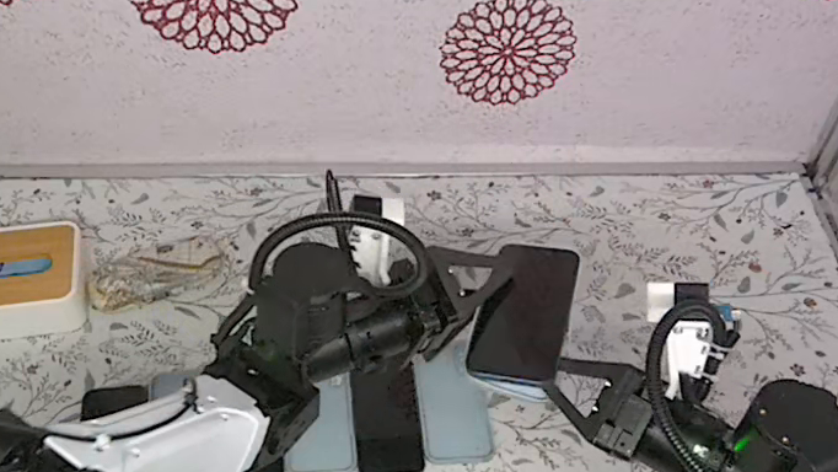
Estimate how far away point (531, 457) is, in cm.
97.6
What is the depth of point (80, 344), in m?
1.061
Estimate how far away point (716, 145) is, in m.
1.269
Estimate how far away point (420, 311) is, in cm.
72.3
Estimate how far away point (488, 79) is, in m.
1.186
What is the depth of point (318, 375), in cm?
73.2
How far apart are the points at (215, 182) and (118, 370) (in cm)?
30.8
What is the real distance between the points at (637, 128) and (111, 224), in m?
0.718
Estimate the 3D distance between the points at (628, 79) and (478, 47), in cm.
20.5
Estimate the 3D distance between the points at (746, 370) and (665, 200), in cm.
26.8
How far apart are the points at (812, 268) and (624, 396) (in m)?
0.587
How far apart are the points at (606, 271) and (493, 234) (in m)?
0.148
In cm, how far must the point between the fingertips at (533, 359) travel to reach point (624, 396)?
8.0
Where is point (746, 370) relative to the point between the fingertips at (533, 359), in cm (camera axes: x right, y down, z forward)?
30.4, 4.7, 30.8
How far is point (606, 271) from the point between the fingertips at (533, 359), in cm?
44.5
